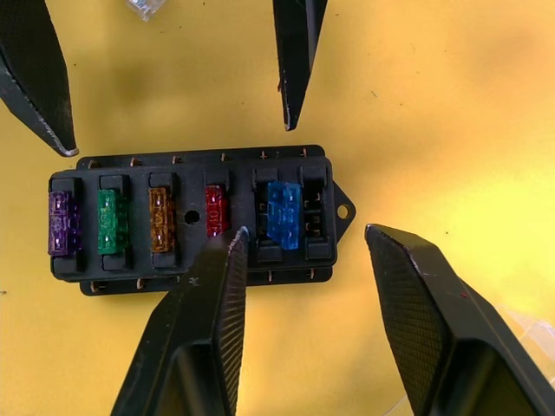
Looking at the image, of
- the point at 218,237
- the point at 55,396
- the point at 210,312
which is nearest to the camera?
the point at 210,312

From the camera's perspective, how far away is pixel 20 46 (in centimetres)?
9.1

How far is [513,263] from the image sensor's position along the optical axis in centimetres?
13.6

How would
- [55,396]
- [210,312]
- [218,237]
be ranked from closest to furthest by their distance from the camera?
[210,312]
[218,237]
[55,396]

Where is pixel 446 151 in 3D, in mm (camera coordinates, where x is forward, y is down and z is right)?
(139, -22, 70)

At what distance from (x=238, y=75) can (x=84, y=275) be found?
0.093 m

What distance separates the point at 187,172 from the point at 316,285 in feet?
0.211

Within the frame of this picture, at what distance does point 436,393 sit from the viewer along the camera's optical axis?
0.063m

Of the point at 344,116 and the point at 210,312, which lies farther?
the point at 344,116

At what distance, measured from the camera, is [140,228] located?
111 millimetres

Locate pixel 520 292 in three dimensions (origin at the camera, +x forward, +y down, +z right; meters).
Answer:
(0.135, 0.035, 0.099)

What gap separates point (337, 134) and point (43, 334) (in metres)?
0.137

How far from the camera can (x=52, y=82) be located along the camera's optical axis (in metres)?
0.104

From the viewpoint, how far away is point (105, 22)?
138 mm

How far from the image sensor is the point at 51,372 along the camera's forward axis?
0.126 metres

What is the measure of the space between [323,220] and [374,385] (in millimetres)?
69

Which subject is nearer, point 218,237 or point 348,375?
point 218,237

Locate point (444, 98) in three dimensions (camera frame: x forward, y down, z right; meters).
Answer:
(0.141, -0.044, 0.070)

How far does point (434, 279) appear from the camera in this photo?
0.222 feet

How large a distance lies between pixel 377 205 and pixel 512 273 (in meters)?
0.061

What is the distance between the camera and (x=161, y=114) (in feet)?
0.447

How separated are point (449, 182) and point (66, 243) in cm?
14.1

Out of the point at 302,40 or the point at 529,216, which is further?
the point at 529,216
